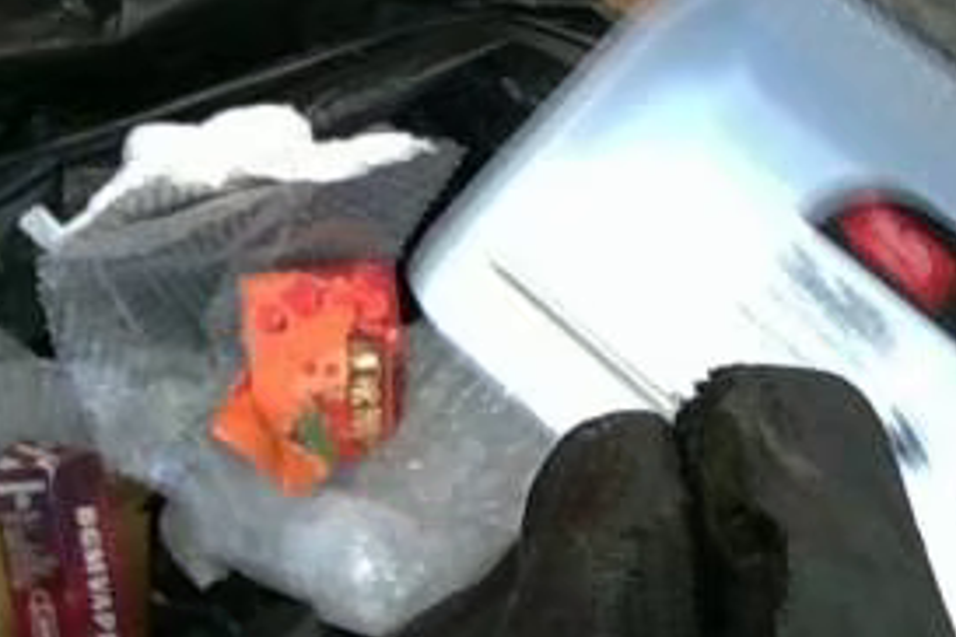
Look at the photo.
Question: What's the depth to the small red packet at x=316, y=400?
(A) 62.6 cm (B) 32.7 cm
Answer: A

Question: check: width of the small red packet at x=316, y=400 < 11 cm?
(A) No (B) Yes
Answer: B

